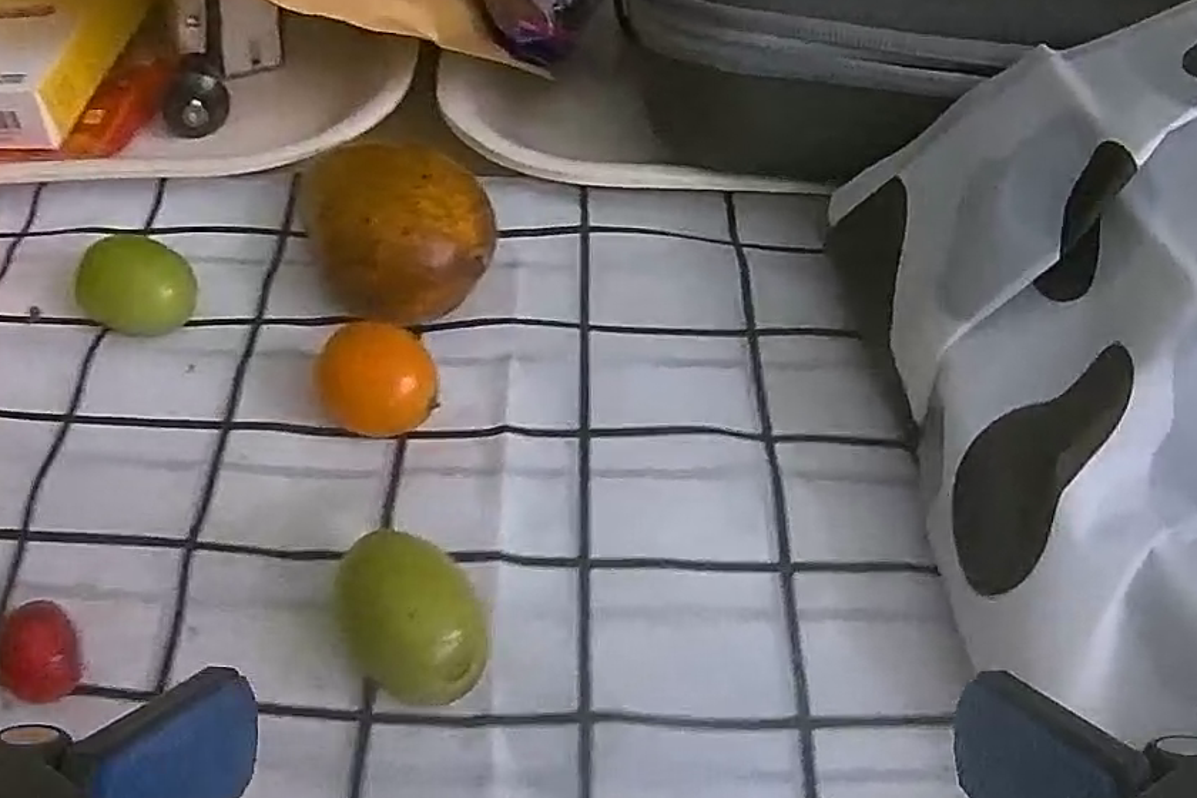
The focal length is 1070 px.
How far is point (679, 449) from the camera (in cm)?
26.6
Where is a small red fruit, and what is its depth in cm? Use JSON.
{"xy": [40, 660], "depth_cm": 19.9}
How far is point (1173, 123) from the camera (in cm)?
21.8
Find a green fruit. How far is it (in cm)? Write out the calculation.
Pixel: (412, 622)
Edges: (369, 535), (453, 702)
Size in the image = √((453 − 369)² + (702 − 535)²) = 187 px
Real size ≈ 3.8 cm
Distance = focal length × real size ÷ size in the image = 1070 × 3.8 ÷ 187 = 21.7 cm
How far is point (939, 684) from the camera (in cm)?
22.5
